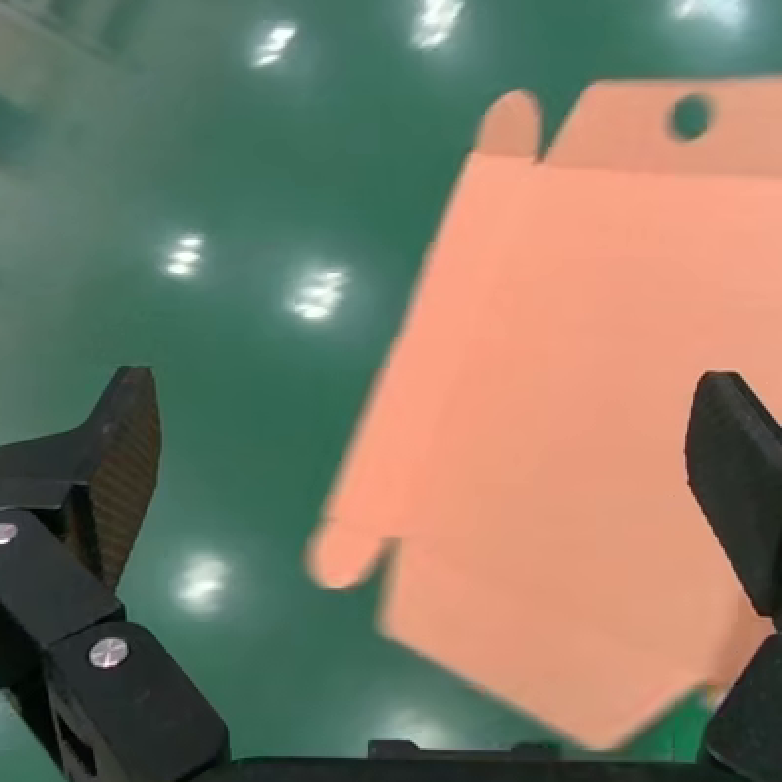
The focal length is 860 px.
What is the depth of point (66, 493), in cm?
11.7
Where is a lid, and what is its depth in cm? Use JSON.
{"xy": [644, 396], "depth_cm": 42.1}
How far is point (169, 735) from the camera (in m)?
0.077
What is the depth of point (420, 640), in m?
0.469
